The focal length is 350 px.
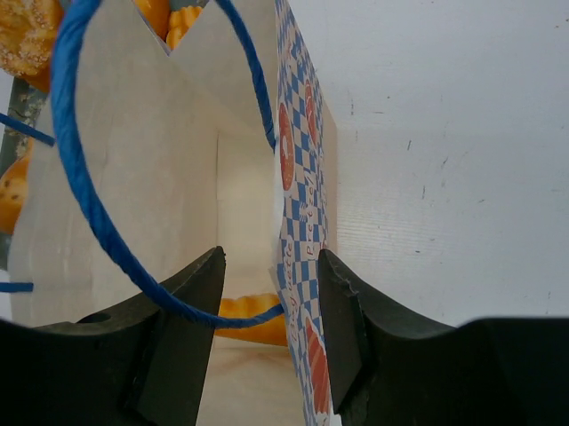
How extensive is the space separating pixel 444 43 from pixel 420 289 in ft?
0.984

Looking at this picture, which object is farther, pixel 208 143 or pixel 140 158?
pixel 208 143

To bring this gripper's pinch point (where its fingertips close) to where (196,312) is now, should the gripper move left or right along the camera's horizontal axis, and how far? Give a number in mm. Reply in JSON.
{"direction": "left", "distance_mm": 20}

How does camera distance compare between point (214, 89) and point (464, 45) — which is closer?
point (214, 89)

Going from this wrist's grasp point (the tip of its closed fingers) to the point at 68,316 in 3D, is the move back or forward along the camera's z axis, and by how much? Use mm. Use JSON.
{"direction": "forward", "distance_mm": 37}

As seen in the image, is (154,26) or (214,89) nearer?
(214,89)

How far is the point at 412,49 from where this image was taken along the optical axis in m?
0.428

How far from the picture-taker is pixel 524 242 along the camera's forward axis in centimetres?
38.1

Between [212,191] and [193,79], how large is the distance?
15.0 cm

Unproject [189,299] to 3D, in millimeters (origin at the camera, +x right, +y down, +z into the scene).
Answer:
(-27, 23, 98)

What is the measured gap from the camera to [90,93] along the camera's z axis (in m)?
0.201

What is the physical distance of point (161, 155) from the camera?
0.281 metres

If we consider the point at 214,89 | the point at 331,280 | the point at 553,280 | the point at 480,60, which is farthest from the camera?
the point at 480,60

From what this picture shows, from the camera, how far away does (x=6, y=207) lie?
1.387 feet

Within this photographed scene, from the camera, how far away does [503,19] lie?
415 mm

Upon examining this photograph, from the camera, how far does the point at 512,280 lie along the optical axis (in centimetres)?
37.9

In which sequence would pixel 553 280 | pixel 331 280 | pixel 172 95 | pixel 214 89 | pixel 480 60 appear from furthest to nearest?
pixel 480 60
pixel 553 280
pixel 214 89
pixel 172 95
pixel 331 280

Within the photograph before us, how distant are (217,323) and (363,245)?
1.004 feet

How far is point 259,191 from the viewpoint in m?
0.433

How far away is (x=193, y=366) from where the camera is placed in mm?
102

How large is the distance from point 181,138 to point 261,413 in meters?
0.321

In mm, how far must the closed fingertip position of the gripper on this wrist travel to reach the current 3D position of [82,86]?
149

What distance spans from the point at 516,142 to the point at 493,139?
0.082 feet

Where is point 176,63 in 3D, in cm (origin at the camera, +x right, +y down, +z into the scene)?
(-8.7, -12.5, 27.8)

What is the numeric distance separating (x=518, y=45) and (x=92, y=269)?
501 millimetres

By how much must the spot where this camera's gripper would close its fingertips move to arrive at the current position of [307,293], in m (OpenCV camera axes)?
(0.019, 0.025, 0.045)

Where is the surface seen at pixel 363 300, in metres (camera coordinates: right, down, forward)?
(0.020, 0.021, 0.090)
